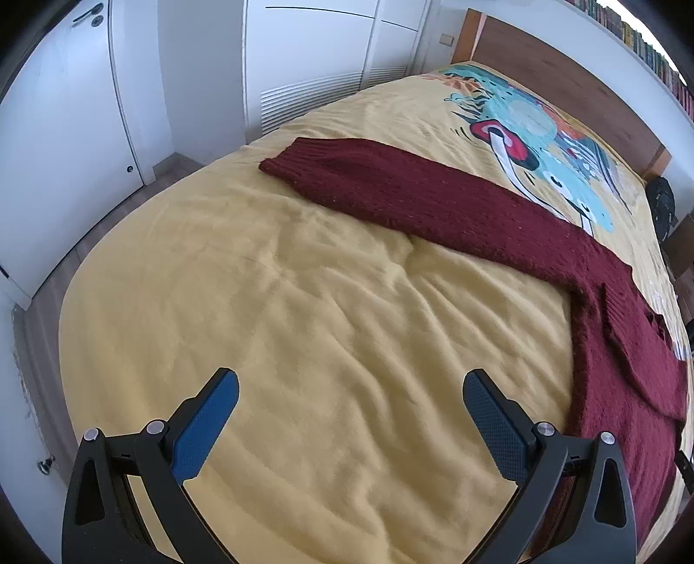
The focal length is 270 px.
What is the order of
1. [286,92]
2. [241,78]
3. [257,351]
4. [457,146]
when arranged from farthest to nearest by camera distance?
[286,92]
[241,78]
[457,146]
[257,351]

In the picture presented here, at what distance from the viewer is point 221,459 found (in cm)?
13.7

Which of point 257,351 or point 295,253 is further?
point 295,253

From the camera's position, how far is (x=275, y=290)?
0.687ft

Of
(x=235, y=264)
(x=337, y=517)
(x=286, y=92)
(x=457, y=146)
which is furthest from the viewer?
(x=286, y=92)

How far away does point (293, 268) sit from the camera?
0.727 feet

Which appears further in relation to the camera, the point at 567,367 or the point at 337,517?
the point at 567,367

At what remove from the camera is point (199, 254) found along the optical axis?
0.221 m

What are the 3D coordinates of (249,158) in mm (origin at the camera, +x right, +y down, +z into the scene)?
(-135, -178, 306)

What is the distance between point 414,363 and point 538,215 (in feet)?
0.903

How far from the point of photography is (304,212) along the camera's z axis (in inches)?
10.04

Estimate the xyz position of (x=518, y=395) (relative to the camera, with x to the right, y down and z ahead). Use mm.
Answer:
(141, 87, 177)

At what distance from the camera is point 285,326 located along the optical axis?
19.5 cm

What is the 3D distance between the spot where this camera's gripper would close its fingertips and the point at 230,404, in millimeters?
62

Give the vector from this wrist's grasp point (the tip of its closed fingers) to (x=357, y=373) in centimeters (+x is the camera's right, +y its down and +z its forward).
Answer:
(0.5, 2.4, 5.2)

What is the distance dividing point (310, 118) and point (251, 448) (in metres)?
0.471

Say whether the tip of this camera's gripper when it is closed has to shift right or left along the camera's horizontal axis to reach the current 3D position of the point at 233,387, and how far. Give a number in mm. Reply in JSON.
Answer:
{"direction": "left", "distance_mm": 50}

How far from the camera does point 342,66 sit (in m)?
0.797

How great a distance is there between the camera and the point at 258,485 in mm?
131

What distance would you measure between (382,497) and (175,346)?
0.190 meters

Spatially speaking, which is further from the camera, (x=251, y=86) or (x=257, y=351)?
(x=251, y=86)

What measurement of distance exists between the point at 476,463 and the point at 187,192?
40.4 cm

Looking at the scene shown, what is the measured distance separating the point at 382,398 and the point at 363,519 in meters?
0.091

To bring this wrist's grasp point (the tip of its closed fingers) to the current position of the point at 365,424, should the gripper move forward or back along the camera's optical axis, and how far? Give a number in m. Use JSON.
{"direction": "forward", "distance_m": 0.034}

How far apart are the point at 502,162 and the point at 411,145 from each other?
172 millimetres

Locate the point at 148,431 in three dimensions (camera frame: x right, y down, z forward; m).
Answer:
(-0.063, 0.044, 0.056)

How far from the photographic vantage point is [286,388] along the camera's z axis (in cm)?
17.1
